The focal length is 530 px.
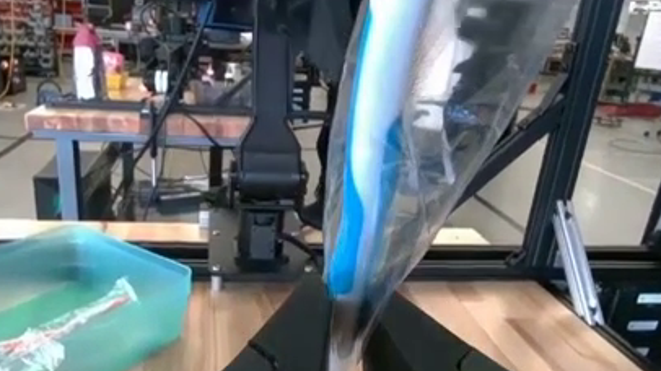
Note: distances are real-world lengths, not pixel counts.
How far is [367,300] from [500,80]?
48mm

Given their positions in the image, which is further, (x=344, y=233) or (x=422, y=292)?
(x=422, y=292)

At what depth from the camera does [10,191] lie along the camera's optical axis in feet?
10.92

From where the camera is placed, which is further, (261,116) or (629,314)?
(629,314)

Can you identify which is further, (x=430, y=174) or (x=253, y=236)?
(x=253, y=236)

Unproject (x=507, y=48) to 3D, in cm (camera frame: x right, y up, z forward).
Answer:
(3.2, 2.5, 10.0)

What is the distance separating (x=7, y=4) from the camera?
4.96 meters

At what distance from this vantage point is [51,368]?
0.29 metres

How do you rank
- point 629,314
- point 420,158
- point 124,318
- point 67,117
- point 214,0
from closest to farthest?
point 420,158
point 214,0
point 124,318
point 629,314
point 67,117

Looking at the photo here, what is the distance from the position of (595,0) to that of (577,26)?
0.101 ft

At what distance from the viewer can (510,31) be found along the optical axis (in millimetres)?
99

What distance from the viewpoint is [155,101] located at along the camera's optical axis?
5.521ft

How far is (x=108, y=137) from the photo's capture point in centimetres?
157.9

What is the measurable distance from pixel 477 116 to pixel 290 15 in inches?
5.88

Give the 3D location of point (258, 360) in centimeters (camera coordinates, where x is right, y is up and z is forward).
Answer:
(-1.0, -2.4, 6.9)

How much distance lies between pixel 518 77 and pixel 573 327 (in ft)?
1.89

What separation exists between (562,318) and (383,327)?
23.86 inches

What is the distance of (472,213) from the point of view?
3.41 m

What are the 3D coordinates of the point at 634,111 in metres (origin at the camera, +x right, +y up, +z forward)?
(3.092, 0.747, 5.637)

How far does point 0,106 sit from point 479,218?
4.91 metres

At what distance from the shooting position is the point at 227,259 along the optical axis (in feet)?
2.07

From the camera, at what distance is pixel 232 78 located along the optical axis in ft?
6.64

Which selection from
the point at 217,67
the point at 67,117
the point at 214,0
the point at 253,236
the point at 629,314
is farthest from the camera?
the point at 217,67
